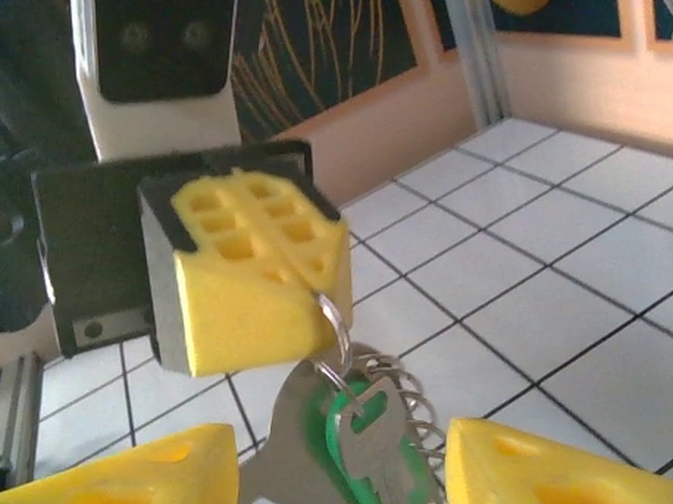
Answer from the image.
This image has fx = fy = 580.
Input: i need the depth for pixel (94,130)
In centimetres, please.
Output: 18.0 centimetres.
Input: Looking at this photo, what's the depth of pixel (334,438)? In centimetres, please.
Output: 14.5 centimetres.
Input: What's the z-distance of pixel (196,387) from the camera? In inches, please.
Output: 22.2 inches.
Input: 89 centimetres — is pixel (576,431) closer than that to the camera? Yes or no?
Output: Yes.
